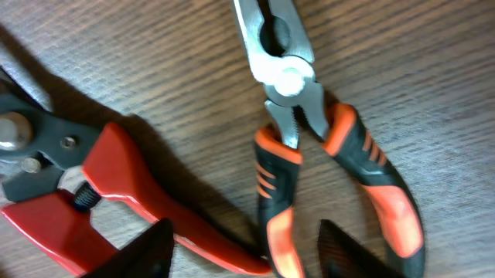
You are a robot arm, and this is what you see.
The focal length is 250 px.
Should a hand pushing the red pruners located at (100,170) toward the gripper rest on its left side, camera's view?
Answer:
yes
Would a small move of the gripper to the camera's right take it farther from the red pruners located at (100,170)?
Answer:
yes
